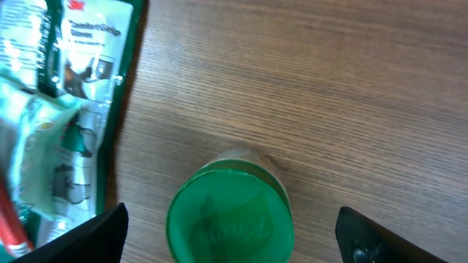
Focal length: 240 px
What's the lateral misalignment of the green packet at pixel [67, 50] relative to the jaws? Report lengths in millimeters. Tell me briefly.
Roughly 143 millimetres left.
if the hand moves 300 millimetres straight ahead, does it still fall short of the green packet at pixel [67, 50]
(yes/no)
no
